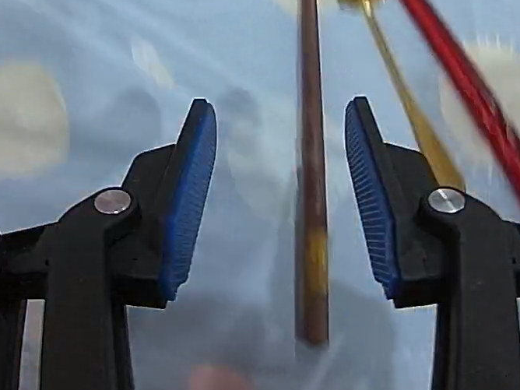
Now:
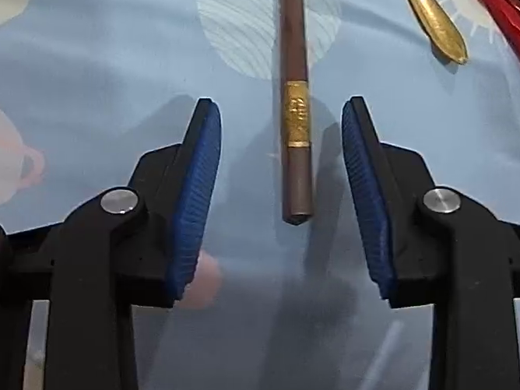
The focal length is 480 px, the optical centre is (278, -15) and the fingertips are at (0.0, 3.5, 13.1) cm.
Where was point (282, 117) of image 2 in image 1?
[303, 263]
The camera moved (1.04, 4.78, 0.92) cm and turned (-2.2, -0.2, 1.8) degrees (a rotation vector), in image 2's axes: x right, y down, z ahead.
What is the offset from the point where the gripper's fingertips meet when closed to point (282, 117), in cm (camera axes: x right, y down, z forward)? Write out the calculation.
Same point in image 1: (303, 263)
Lens distortion: too large to triangulate
Estimated depth ≈ 13.3 cm
Right of the camera = (x − centre x) × depth / focal length = (282 − 278) × 13.3 / 480 = 0.1 cm
Down from the camera = (y − centre y) × depth / focal length = (117 − (-15)) × 13.3 / 480 = 3.7 cm
Offset = (right, down, depth) − fingertips = (0.1, 3.7, 13.3) − (0.0, 3.5, 13.1) = (0.1, 0.2, 0.2) cm
Between the fingers? yes
